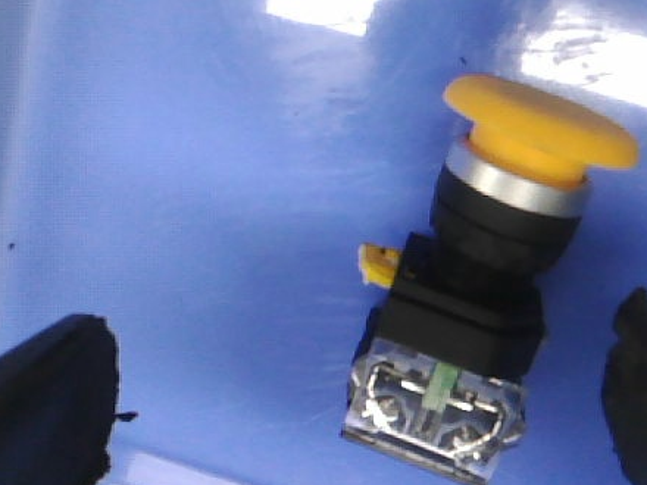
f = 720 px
Prompt: From where the camera is, is the button at x=483, y=277 the more distant one compared to the glossy blue bin at x=193, y=174?
A. No
B. Yes
Response: A

Prompt: What is the distance between the button at x=483, y=277 and the glossy blue bin at x=193, y=174, measured point to point?
A. 7.4 cm
B. 15.7 cm
Response: A

Prompt: Check whether the distance from the camera to point x=300, y=274 is below 9 cm.
A. Yes
B. No
Response: B

